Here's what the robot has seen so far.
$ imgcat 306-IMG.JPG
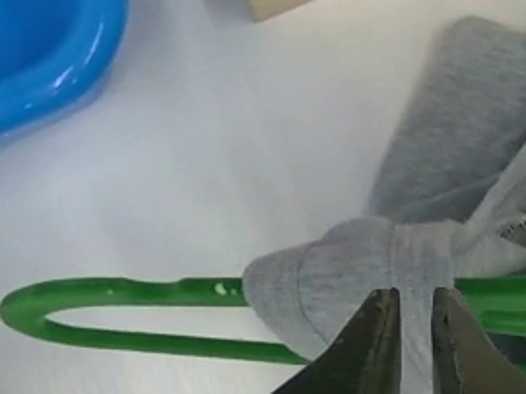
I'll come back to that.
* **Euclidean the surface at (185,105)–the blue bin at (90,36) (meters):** 0.124
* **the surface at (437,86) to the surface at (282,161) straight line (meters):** 0.089
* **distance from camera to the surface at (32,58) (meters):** 0.411
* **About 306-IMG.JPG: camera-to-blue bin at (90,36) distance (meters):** 0.285
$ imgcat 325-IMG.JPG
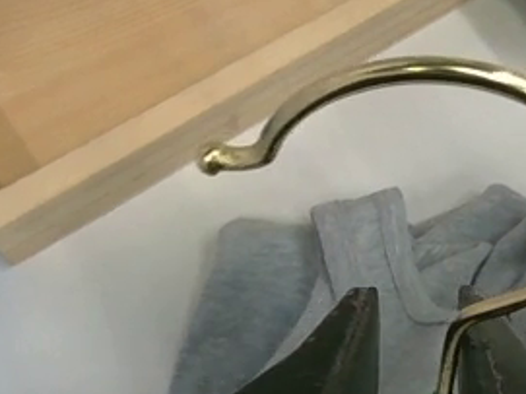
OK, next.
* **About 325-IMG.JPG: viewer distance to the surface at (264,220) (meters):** 0.403
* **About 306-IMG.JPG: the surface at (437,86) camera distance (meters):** 0.382
